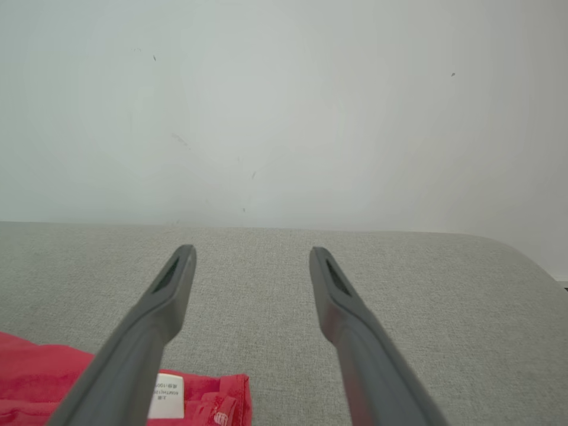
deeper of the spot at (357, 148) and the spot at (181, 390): the spot at (357, 148)
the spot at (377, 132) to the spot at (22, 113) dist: 80 centimetres
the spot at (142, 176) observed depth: 68 centimetres
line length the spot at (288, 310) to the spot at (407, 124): 48 centimetres
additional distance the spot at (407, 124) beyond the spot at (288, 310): 32 centimetres
